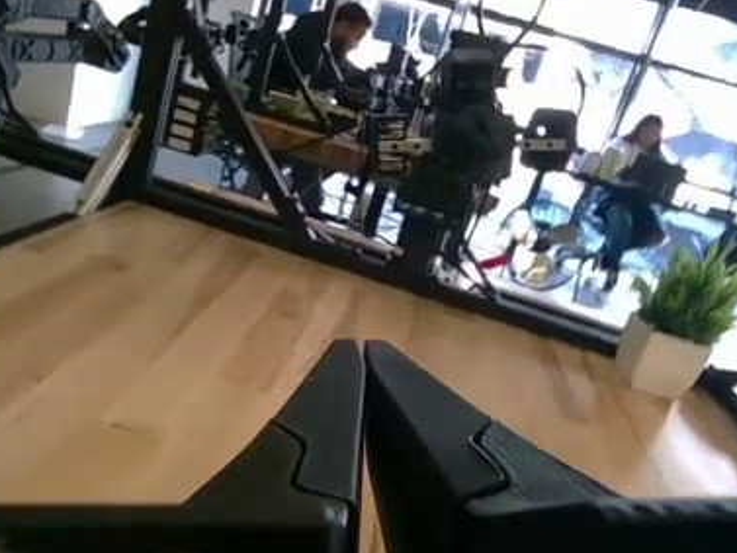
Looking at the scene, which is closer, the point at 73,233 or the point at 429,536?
the point at 429,536

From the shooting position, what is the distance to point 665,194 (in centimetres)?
456.4

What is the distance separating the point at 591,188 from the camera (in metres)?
4.65

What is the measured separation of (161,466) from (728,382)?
0.67m

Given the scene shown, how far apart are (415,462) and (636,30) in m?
5.21

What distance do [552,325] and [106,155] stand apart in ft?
1.87

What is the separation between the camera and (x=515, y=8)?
15.441ft

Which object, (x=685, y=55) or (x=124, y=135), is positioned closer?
(x=124, y=135)

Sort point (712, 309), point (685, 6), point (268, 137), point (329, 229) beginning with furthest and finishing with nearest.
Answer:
point (685, 6)
point (268, 137)
point (329, 229)
point (712, 309)

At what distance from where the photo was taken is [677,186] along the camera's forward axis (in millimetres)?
4675

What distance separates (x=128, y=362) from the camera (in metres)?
0.44

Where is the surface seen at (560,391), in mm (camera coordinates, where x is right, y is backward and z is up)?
(184, -633, -112)

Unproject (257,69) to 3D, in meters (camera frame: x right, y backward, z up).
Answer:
(-0.394, -2.192, 0.728)

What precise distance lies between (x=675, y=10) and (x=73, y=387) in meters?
5.12

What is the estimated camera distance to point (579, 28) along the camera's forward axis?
15.332 feet

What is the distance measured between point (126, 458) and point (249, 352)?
0.17m

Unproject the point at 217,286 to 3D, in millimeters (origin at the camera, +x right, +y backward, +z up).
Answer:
(-149, -615, -10)

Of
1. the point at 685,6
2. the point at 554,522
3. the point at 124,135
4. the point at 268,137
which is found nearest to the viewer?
the point at 554,522

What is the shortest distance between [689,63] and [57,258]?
498.3cm

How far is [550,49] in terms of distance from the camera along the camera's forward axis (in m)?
4.75

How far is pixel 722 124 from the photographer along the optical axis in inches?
181.83

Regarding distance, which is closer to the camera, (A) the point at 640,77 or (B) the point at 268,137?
(B) the point at 268,137

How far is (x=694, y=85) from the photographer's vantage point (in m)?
4.61
